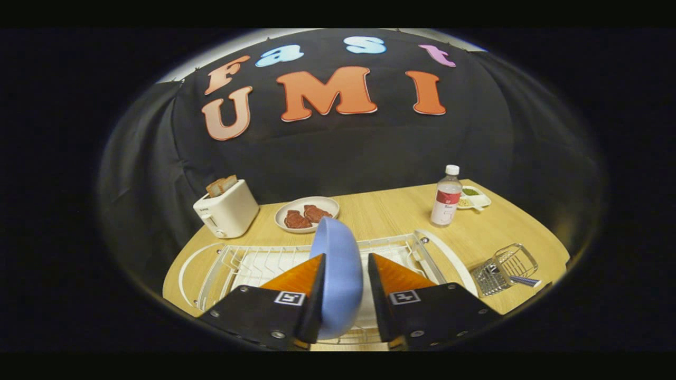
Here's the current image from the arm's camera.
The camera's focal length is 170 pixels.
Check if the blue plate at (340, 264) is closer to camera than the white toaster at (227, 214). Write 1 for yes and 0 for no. 1
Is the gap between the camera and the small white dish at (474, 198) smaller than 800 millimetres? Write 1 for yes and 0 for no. 1
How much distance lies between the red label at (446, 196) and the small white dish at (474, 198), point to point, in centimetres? 22.8
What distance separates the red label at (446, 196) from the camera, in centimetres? 34.1
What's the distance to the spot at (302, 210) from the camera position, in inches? 21.3
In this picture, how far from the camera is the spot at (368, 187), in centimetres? 68.5
